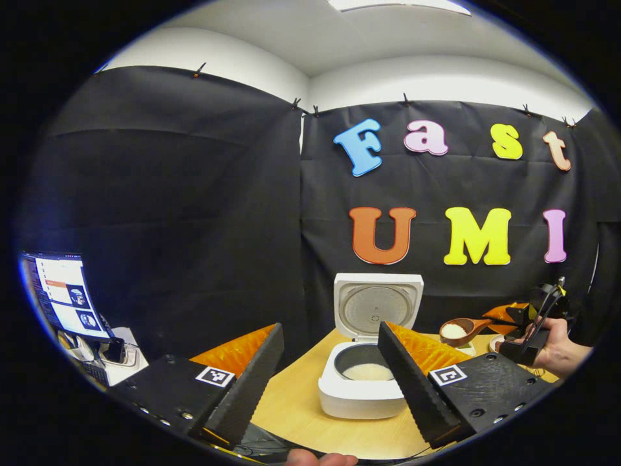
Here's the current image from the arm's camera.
Prompt: Tell me the distance from the camera to the spot at (372, 217). Roughly is fine.
Response: Roughly 88 centimeters.

Prompt: Is the spot at (196, 171) farther from the camera than the spot at (313, 189), or is it the other way around?
Response: The spot at (313, 189).

Prompt: i need the depth for the spot at (191, 312)
Roughly is fine.
Response: Roughly 59 centimeters.

Prompt: Kindly provide the distance between the spot at (469, 171) and the spot at (196, 171). Roughly is fine.
Response: Roughly 110 centimeters.

